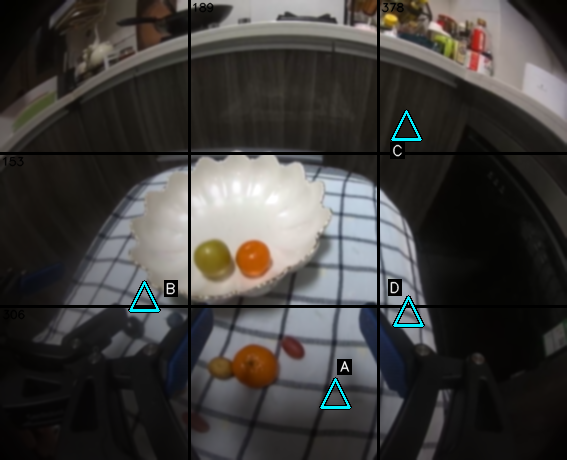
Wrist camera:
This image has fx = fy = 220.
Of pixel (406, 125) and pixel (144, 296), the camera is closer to pixel (144, 296).
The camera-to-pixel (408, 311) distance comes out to 23 centimetres.
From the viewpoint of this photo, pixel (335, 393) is 18 centimetres away.
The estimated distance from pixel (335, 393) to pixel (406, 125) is 64 centimetres.
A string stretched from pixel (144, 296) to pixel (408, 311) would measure 36 centimetres.
